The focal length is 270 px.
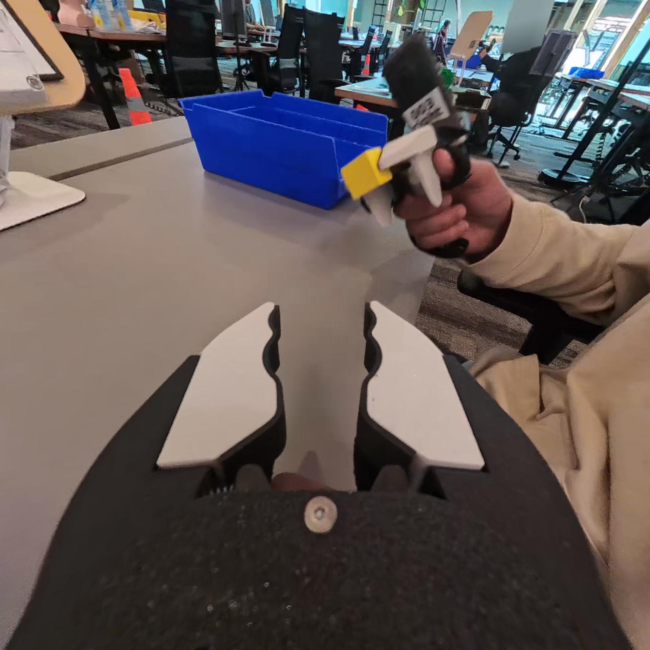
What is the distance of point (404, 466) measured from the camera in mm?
65

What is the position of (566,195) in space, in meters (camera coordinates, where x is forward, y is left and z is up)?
(2.532, -2.243, 1.199)

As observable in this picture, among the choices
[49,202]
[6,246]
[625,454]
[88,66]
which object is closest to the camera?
[625,454]

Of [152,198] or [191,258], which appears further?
[152,198]

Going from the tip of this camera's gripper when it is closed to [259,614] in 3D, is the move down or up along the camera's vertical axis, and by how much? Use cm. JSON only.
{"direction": "down", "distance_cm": 5.0}

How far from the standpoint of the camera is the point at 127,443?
0.065 meters

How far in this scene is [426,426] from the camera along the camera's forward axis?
6.9cm

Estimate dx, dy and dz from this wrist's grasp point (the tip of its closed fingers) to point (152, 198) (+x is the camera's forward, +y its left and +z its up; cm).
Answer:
(27.2, 26.2, 18.3)

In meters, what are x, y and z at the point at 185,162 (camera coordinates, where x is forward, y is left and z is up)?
(0.530, 0.271, 0.316)

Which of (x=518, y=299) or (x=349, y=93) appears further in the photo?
(x=349, y=93)

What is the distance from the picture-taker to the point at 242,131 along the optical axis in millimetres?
410

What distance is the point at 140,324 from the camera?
0.819ft

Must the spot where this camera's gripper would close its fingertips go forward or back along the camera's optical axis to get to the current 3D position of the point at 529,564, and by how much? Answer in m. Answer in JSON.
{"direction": "back", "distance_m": 0.100}

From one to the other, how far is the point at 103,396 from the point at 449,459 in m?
0.238

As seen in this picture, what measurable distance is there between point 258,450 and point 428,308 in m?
1.440

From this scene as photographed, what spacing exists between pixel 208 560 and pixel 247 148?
1.662 feet

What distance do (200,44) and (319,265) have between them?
123.53 inches

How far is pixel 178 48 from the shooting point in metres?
2.157

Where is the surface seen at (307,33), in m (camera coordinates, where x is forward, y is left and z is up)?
(1.734, 0.113, 1.852)

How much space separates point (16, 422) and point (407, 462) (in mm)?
258

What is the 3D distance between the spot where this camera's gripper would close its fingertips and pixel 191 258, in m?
0.249

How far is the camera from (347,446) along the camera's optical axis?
0.192m

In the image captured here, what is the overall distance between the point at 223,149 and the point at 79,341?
37.8 cm

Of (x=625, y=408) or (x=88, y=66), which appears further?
(x=88, y=66)

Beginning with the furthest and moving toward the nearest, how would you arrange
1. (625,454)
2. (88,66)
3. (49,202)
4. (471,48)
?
(88,66) > (471,48) > (49,202) > (625,454)

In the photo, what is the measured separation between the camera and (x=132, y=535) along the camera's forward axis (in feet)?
0.163

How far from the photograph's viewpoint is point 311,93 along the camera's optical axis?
1915 mm
